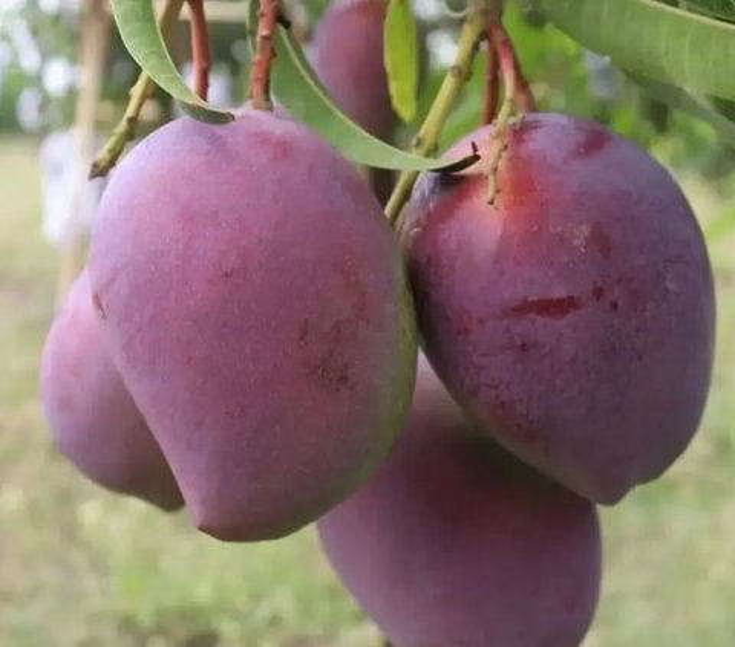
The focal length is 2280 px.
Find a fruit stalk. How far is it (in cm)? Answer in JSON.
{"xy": [441, 106], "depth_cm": 70.0}
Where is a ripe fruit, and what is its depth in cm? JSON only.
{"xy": [256, 317], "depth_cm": 60.8}
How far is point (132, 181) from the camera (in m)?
0.636
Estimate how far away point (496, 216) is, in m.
0.643
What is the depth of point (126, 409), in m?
0.739
